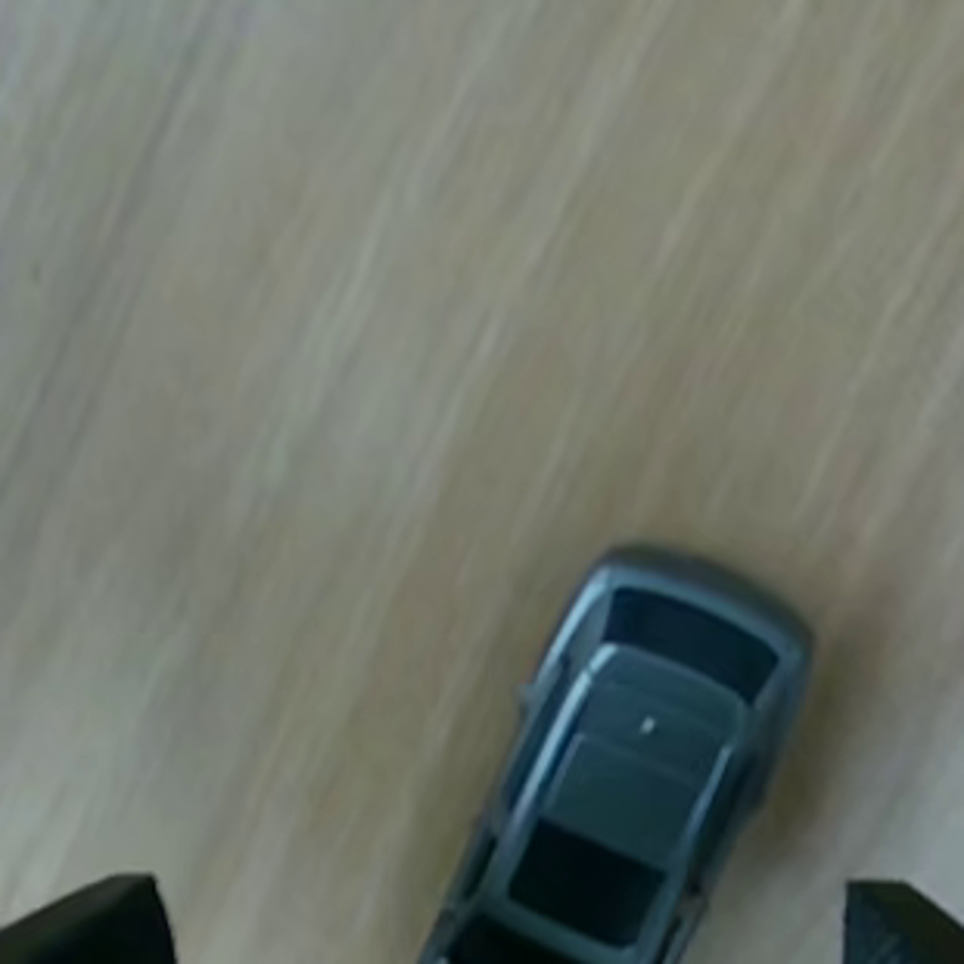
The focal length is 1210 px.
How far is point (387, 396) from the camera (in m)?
0.136
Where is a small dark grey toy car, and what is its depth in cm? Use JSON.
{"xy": [660, 701], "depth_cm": 12.2}
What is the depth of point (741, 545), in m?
0.139
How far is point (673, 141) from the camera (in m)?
0.129
